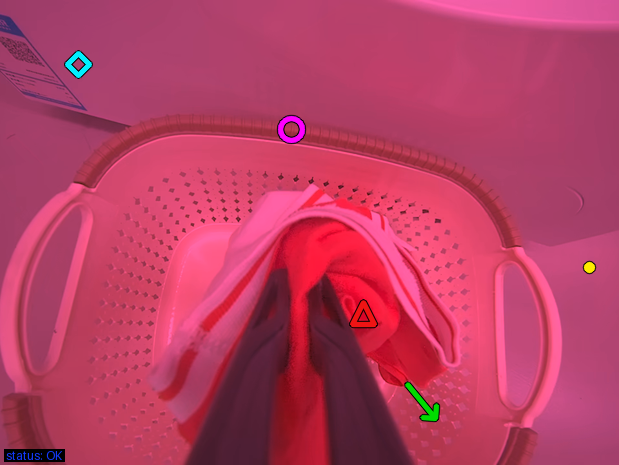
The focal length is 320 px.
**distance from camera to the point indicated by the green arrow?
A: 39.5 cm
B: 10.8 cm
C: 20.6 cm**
C

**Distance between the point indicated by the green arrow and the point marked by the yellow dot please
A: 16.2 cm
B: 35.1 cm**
B

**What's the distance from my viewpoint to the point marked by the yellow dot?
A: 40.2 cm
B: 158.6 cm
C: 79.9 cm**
A

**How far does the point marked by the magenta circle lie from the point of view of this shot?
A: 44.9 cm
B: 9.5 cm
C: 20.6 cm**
C

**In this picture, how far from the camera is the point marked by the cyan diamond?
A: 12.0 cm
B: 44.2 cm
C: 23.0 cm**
C

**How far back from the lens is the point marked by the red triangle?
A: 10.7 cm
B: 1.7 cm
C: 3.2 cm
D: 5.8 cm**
A

